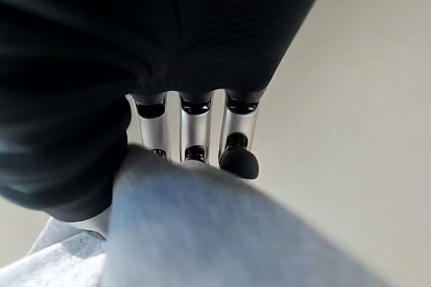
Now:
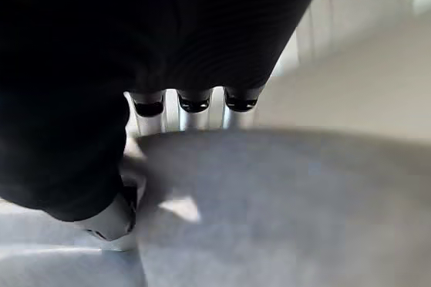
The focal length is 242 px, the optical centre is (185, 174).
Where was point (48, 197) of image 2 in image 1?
on the gripper
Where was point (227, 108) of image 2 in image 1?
on the gripper
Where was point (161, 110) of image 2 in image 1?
on the gripper
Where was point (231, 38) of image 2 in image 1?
on the gripper
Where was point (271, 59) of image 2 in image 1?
on the gripper
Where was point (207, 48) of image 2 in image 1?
on the gripper
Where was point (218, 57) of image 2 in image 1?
on the gripper
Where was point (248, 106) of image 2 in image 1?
on the gripper
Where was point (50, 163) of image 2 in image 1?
on the gripper
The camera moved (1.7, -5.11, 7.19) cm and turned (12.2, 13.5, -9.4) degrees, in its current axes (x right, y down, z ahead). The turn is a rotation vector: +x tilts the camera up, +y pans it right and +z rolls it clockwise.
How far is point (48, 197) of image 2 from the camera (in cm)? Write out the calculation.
Match in image 1: it moves with the camera, so can't triangulate
Estimated depth ~ 6.9 cm
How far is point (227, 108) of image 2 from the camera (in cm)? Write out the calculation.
Match in image 1: it moves with the camera, so can't triangulate
Estimated depth ~ 12.0 cm
